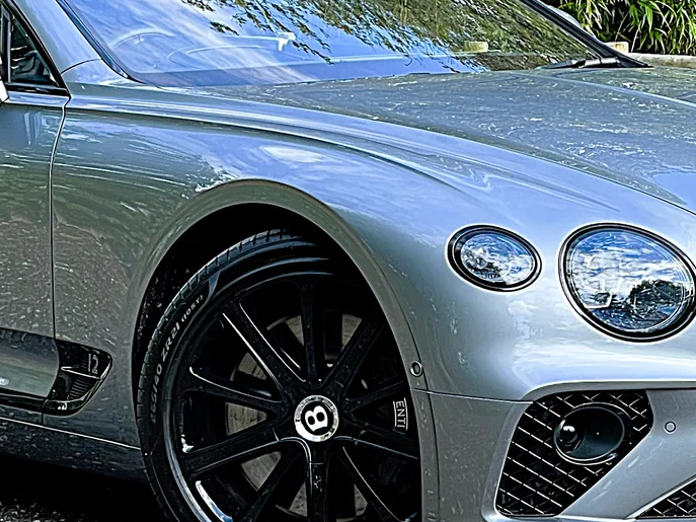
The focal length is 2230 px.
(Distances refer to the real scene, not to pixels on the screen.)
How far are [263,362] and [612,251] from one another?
82 centimetres

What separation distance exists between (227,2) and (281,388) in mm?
1262

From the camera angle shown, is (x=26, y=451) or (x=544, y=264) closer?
(x=544, y=264)

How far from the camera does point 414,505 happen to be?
469 centimetres

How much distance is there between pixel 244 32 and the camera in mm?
5540

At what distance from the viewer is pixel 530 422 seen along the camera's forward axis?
448 cm

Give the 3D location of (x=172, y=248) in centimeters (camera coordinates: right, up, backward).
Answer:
(-40, 3, -502)

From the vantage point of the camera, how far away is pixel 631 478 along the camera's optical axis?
14.8 feet

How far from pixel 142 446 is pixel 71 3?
3.82ft

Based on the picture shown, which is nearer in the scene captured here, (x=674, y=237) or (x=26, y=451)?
(x=674, y=237)

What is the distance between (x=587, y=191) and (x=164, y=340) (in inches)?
40.3

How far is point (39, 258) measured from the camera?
5281 mm

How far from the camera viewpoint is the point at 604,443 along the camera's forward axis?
4529 millimetres

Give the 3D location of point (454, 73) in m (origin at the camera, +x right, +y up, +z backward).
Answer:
(0.27, 0.47, -5.57)

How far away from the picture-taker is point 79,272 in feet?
17.0

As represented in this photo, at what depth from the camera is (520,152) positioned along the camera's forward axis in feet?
15.5

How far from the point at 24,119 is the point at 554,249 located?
1.51m

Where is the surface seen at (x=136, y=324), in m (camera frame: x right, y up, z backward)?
(-0.48, -0.15, -5.09)

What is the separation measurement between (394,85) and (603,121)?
0.56m

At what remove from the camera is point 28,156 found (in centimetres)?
529
